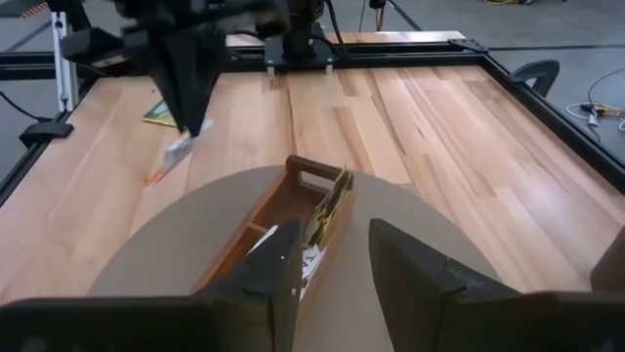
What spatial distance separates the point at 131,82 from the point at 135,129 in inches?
5.85

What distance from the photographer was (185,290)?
0.922ft

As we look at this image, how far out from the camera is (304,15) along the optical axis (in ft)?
1.756

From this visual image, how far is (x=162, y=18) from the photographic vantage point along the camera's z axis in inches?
9.50

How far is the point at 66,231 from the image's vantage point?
12.78 inches

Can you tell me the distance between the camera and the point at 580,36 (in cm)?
309.3

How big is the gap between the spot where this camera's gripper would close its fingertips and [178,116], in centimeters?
19.9

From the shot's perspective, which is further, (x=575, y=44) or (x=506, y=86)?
(x=575, y=44)

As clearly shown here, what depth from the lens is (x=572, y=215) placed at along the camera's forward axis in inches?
14.04

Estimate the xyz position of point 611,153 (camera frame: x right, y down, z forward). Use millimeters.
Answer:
(396, -32, 412)

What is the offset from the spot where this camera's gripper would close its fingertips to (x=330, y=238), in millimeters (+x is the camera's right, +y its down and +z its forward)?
(7, 32, 154)

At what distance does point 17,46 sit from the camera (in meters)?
2.483

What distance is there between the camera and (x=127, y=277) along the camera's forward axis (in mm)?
289

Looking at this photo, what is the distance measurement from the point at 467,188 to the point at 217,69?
0.311 m

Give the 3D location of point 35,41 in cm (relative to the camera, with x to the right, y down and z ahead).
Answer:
(-228.6, -113.4, 262.4)

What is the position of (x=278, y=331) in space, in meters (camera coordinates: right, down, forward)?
(-0.006, 0.031, 0.064)

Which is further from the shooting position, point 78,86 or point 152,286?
point 78,86

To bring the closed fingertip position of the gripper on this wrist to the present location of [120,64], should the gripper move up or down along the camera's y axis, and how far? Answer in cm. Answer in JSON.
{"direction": "up", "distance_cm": 12.3}

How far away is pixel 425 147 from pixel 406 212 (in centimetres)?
13.1

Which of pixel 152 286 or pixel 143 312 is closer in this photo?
pixel 143 312

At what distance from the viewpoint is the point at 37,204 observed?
0.348m

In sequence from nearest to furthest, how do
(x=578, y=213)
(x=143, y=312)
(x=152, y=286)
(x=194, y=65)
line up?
(x=143, y=312)
(x=194, y=65)
(x=152, y=286)
(x=578, y=213)

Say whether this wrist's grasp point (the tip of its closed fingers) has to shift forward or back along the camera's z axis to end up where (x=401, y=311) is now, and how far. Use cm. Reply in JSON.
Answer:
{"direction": "back", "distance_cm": 2.8}

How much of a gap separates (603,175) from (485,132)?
147 mm

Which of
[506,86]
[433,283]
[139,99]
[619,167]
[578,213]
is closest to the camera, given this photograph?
[433,283]

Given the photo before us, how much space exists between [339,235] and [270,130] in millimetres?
214

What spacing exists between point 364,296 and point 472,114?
1.196 ft
